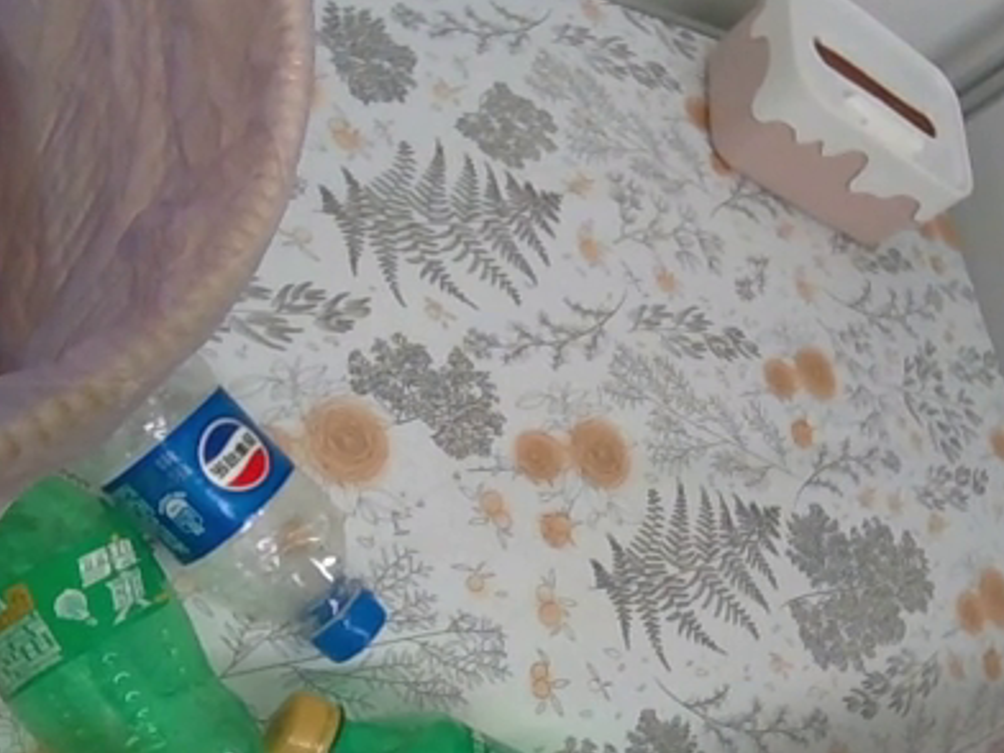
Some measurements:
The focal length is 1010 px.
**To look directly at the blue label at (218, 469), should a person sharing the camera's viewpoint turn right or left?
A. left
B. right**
A

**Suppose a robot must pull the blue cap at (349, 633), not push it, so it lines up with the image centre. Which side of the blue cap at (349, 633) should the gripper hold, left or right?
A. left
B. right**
B

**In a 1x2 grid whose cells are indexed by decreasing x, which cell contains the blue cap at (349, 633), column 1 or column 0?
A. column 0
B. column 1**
B

